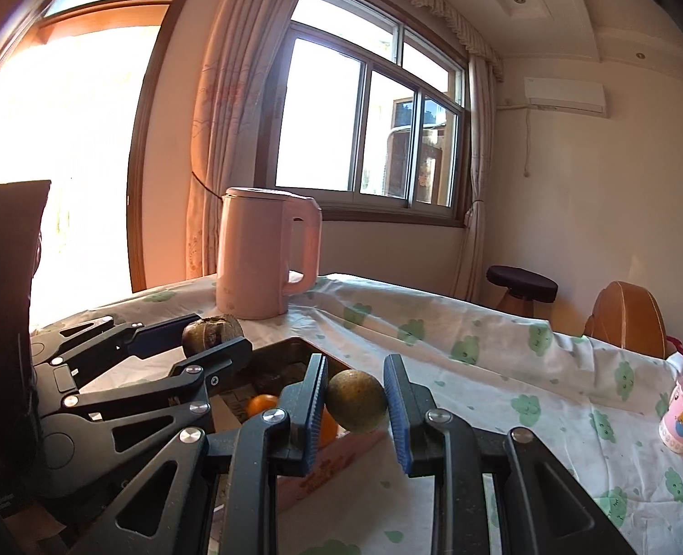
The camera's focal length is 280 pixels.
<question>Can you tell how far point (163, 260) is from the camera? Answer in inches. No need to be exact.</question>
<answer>About 37 inches from the camera.</answer>
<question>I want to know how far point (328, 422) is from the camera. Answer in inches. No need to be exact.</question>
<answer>7 inches.</answer>
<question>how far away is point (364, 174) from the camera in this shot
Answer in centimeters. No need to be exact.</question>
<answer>Close to 160 centimeters.</answer>
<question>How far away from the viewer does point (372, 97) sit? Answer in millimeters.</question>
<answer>1472 millimeters, roughly.</answer>
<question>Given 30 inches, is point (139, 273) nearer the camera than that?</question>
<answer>Nope.</answer>
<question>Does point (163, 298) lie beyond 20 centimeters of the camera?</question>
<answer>Yep.</answer>
